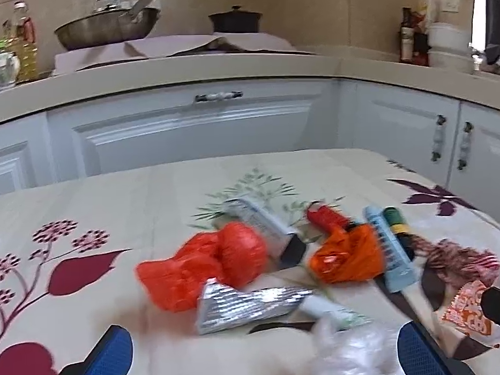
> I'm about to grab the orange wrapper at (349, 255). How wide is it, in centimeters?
~3.9 centimeters
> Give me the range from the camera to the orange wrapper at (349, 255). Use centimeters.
~23.4 centimeters
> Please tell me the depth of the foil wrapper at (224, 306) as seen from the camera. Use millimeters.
~198 millimeters
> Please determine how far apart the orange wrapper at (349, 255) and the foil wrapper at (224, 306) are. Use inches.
~3.9 inches
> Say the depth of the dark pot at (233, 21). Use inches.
~35.4 inches
